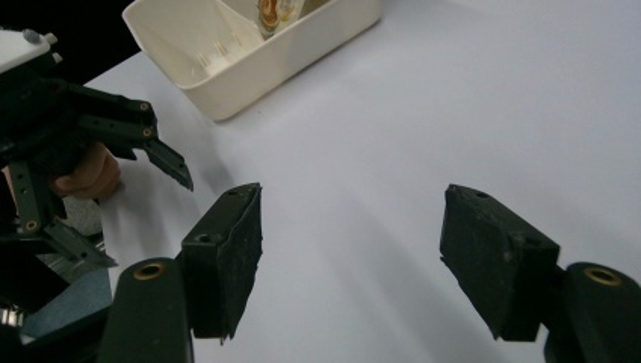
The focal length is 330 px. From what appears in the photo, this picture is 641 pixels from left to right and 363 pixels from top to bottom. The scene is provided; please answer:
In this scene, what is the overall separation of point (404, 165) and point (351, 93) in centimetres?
9.9

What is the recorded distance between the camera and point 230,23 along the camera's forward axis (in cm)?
38.6

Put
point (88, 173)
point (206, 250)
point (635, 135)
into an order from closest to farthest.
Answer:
point (206, 250) → point (635, 135) → point (88, 173)

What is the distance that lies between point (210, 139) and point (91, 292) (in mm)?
236

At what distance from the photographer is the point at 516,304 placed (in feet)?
0.230

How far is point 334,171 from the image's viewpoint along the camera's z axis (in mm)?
244

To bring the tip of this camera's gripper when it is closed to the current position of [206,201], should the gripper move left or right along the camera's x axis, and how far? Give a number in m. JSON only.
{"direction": "left", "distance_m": 0.102}

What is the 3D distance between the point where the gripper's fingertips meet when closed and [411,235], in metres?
0.098

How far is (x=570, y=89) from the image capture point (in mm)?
221

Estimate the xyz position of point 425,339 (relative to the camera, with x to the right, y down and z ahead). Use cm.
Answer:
(5.2, 7.8, 16.1)

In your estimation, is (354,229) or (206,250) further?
(354,229)

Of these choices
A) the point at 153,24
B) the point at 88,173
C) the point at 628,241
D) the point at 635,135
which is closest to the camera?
the point at 628,241

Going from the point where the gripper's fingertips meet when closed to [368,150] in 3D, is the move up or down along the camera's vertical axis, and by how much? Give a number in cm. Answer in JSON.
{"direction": "up", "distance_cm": 2.9}

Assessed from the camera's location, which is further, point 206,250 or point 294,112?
point 294,112

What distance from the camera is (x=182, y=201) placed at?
277mm

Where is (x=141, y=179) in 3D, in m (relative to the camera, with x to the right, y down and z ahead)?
(-0.171, -0.002, 0.313)

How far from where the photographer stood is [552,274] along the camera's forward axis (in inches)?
2.65

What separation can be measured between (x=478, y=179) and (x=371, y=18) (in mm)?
215

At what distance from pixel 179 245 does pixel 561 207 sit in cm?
25.1

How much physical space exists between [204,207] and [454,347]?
0.199m

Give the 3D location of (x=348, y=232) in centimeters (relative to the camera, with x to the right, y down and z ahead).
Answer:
(1.8, 3.2, 21.0)

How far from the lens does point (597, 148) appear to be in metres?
0.190

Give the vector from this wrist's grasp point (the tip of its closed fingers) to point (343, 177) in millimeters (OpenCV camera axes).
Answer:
(8, -9, 126)

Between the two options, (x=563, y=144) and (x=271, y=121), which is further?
(x=271, y=121)

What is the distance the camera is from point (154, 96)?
1.320ft

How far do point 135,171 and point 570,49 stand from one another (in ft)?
1.277

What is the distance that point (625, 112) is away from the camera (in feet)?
0.652
